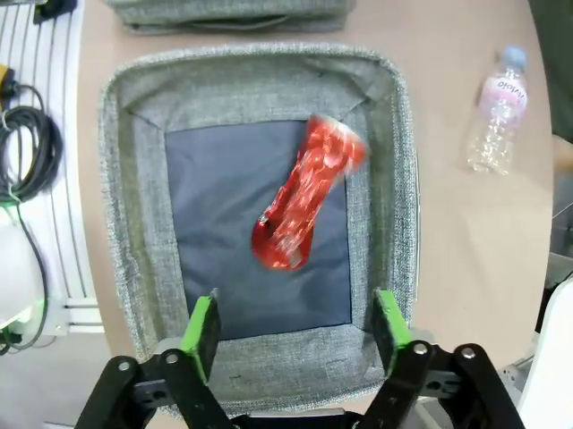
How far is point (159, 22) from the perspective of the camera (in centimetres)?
22.8

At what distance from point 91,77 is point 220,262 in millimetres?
220

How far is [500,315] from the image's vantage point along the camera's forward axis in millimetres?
368

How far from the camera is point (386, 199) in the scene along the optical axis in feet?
0.884

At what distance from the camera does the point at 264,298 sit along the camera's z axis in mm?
301

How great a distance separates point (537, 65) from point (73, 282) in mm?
745

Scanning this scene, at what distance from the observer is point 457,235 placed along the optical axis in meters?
0.336

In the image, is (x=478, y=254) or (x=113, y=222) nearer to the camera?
(x=113, y=222)

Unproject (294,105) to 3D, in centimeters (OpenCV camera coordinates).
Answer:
(0.6, -10.2, 27.6)

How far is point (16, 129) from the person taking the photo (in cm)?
34.1

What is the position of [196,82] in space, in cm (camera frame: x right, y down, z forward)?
(-7.6, -11.5, 24.8)

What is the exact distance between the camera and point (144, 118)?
255 millimetres

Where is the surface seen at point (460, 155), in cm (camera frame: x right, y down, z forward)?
(19.3, -7.2, 32.3)

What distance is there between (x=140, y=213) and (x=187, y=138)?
0.255ft

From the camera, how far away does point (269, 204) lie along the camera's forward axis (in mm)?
290

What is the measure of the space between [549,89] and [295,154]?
41.3cm

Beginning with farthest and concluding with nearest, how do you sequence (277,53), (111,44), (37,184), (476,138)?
(37,184) → (476,138) → (111,44) → (277,53)

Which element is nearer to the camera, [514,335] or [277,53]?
[277,53]

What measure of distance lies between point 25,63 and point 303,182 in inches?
18.88

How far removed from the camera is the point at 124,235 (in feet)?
0.707

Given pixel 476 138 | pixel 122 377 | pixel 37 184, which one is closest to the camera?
pixel 122 377

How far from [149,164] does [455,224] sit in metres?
0.322

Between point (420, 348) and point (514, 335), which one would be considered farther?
point (514, 335)
